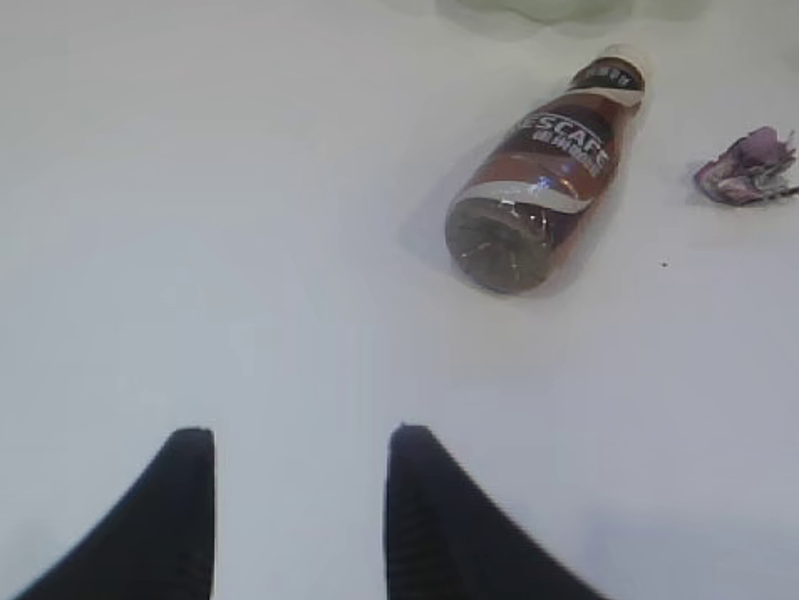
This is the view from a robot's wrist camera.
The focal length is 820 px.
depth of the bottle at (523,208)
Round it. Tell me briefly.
36 centimeters from the camera.
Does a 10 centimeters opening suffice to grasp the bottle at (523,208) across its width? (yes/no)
Yes.
